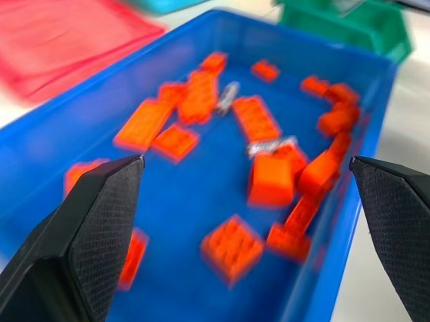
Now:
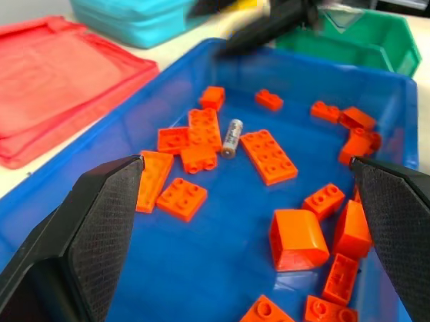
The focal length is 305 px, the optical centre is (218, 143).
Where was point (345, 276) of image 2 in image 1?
[305, 215]
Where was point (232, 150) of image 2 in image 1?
[224, 110]
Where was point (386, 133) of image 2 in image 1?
[367, 108]
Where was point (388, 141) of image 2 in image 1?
[366, 115]
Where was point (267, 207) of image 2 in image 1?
[248, 159]
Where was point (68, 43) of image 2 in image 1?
[84, 2]
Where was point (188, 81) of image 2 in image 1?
[192, 46]
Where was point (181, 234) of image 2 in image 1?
[170, 171]
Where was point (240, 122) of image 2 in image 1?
[238, 84]
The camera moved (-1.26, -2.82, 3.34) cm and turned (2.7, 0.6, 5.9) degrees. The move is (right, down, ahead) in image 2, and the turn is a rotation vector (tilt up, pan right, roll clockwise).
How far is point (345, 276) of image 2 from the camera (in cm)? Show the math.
In image 1: (305, 215)
Lens distortion: small
Corrected for the turn = (305, 215) rotated by (-2.7, -0.6, -5.9) degrees = (310, 221)
Parallax in y = 221 - 276 = -55 px
Pixels from centre = 221 - 143 = 78 px
Depth = (focal length · move down - pixels from centre · move ahead) / parallax = (305 · (-2.82) - 78 · 3.34) / (-55) = (-860.1 - 260.52) / (-55) = -1120.62 / (-55) = 20.4 cm
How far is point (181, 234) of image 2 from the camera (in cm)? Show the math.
In image 1: (170, 171)
Lens distortion: small
Corrected for the turn = (170, 171) rotated by (-2.7, -0.6, -5.9) degrees = (170, 191)
Parallax in y = 191 - 234 = -43 px
Pixels from centre = 191 - 143 = 48 px
Depth = (focal length · move down - pixels from centre · move ahead) / parallax = (305 · (-2.82) - 48 · 3.34) / (-43) = (-860.1 - 160.32) / (-43) = -1020.42 / (-43) = 23.7 cm
